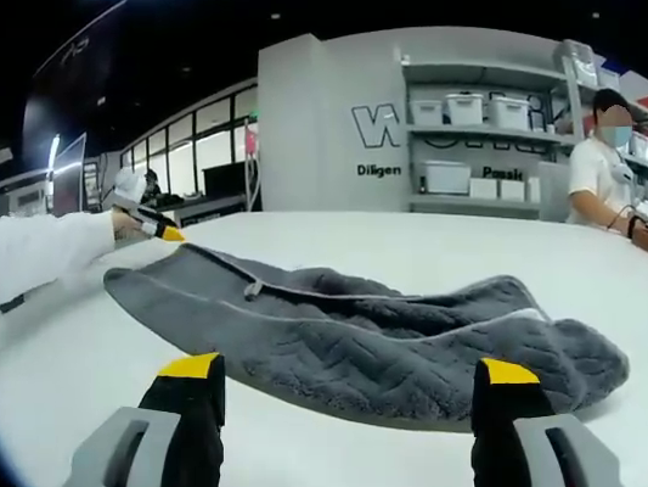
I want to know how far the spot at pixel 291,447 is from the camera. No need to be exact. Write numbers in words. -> twelve centimetres
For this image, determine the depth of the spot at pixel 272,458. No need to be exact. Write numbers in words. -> twelve centimetres
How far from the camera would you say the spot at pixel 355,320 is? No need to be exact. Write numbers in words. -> twenty-five centimetres
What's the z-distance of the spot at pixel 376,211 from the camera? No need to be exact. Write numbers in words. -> two hundred sixty-five centimetres
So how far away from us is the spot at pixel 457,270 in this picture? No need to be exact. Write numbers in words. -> thirty-seven centimetres
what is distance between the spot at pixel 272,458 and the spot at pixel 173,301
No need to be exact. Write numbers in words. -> twenty-seven centimetres
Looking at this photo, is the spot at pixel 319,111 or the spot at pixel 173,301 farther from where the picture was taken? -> the spot at pixel 319,111
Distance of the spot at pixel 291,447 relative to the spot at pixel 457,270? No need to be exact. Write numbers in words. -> thirty-five centimetres
